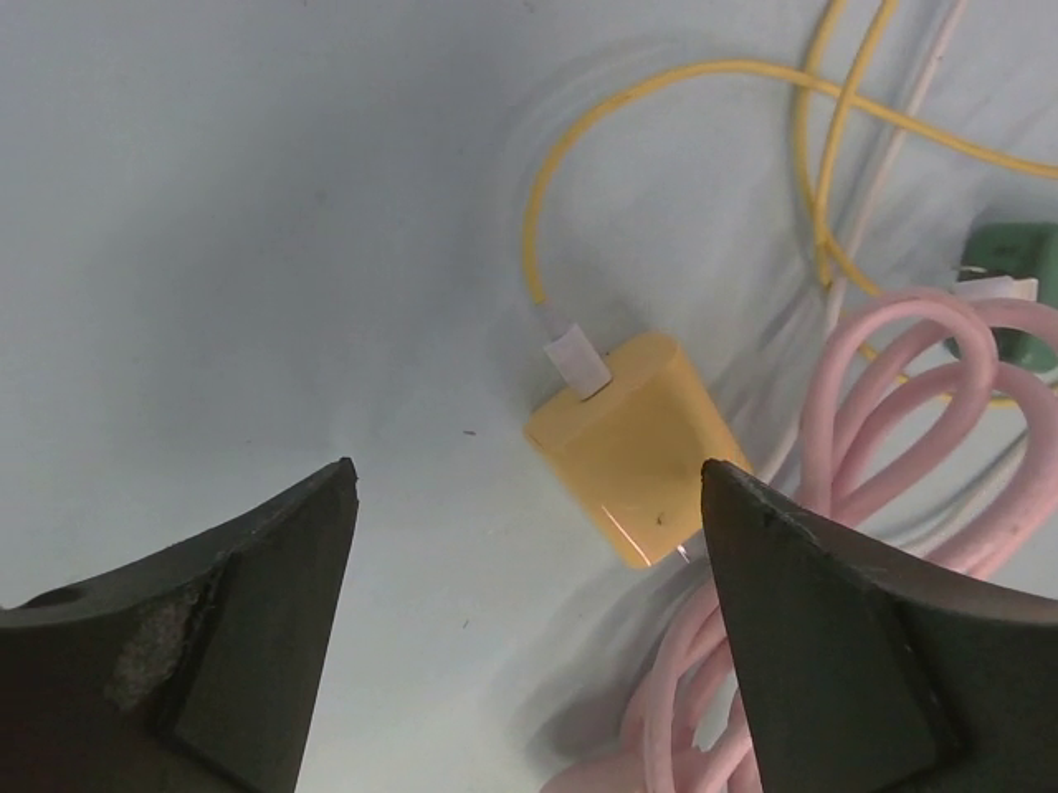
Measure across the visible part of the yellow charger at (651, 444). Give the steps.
Real size ≈ 4.0 cm
Endpoints: (579, 501), (710, 398)
Size in the image = √((710 - 579)² + (501 - 398)²) = 167 px
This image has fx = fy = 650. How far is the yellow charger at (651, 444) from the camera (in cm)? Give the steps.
Depth = focal length × real size / size in the image = 650 × 4.0 / 167 = 15.6 cm
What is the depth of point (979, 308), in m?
0.153
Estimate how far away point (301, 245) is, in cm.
14.8
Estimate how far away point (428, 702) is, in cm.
18.6
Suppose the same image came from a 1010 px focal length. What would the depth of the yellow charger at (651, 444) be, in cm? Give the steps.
Depth = focal length × real size / size in the image = 1010 × 4.0 / 167 = 24.2 cm
